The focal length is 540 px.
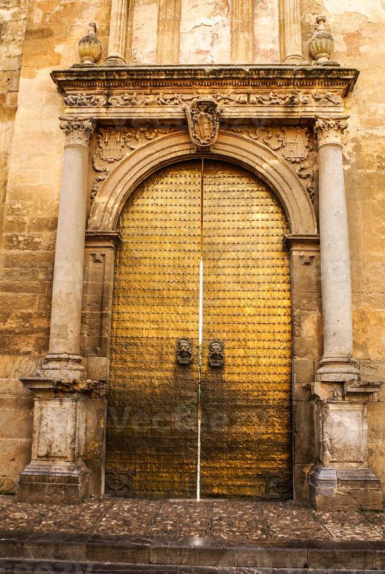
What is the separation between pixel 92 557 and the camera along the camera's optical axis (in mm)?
4821

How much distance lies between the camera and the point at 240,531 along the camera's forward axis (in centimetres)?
541

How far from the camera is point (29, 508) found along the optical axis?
20.4 ft

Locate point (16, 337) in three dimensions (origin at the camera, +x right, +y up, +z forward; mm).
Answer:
(-2447, -706, 7572)

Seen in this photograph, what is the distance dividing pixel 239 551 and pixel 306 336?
127 inches

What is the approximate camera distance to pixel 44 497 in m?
6.43

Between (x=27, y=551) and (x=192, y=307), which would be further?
(x=192, y=307)

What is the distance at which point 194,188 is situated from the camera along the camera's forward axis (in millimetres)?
8127

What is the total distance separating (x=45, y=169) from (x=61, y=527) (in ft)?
16.3

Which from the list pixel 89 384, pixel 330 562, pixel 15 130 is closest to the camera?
pixel 330 562

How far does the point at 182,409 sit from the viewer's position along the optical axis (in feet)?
24.3

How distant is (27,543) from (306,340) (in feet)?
13.7

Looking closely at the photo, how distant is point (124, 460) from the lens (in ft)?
23.9

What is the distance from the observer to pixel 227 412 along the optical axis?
739 centimetres

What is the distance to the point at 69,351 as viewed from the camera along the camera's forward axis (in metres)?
7.09

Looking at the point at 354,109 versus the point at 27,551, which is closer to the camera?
the point at 27,551

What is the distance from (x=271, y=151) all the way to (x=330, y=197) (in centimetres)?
117

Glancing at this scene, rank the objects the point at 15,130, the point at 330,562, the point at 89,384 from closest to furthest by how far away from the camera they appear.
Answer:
the point at 330,562, the point at 89,384, the point at 15,130

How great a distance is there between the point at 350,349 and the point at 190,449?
98.1 inches

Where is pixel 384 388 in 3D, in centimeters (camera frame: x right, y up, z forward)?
(254, -135, 725)

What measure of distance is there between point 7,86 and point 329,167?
17.4ft

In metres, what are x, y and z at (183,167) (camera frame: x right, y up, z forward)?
(-0.14, 1.81, 8.20)

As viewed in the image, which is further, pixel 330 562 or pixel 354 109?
pixel 354 109
